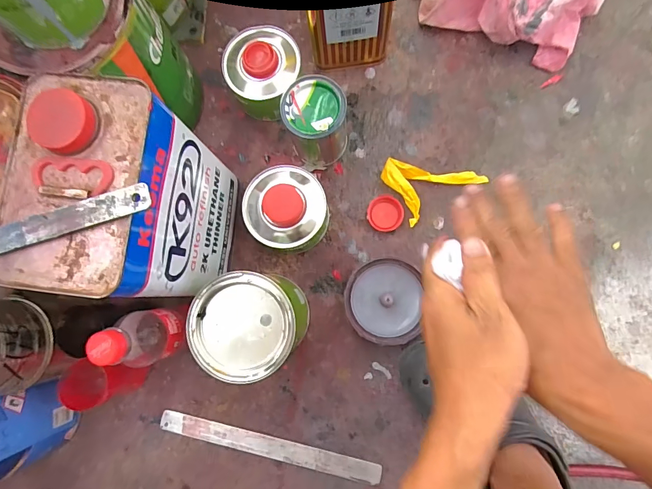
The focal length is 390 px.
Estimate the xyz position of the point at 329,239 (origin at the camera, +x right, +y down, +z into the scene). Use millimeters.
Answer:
(5, -7, 529)

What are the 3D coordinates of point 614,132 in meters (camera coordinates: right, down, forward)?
(0.385, -0.150, 0.523)

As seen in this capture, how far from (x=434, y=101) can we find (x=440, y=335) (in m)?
0.390

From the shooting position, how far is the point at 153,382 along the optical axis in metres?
0.522

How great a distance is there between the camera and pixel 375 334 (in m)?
0.489

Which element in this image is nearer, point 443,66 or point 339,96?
point 339,96

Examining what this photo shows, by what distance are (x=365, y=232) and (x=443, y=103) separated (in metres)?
0.213

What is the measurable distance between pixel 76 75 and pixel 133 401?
1.328 feet

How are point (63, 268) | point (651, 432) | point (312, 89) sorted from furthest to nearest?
point (312, 89), point (63, 268), point (651, 432)

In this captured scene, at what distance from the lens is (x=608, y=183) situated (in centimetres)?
51.3

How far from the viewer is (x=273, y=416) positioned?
1.659ft

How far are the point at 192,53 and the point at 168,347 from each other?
1.416ft

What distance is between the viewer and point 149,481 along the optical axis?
510 mm

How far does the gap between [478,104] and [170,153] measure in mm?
419

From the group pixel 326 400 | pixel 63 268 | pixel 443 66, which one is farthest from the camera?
pixel 443 66

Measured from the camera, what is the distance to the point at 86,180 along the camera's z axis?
0.296 metres

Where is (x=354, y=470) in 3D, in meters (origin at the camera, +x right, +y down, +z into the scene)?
(0.035, 0.281, 0.488)

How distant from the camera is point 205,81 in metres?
0.576

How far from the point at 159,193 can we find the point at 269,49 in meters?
0.271

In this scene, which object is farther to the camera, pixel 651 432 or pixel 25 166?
pixel 25 166

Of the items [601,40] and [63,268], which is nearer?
[63,268]

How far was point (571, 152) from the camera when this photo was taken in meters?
0.522

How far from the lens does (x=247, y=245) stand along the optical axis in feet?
1.753
